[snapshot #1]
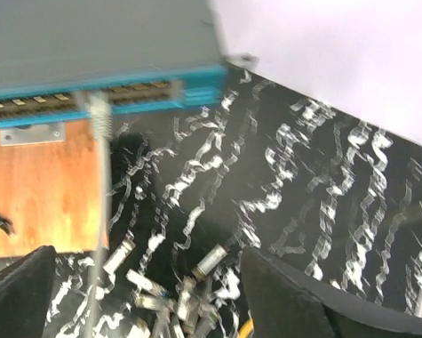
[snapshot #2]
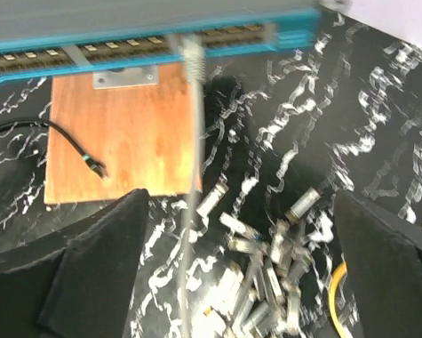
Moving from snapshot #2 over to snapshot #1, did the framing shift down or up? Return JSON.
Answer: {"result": "up"}
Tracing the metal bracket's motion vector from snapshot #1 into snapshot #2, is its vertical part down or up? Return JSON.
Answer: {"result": "up"}
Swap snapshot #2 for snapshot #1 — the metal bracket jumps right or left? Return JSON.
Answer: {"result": "left"}
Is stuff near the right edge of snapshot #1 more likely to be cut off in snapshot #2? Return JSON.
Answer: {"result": "yes"}
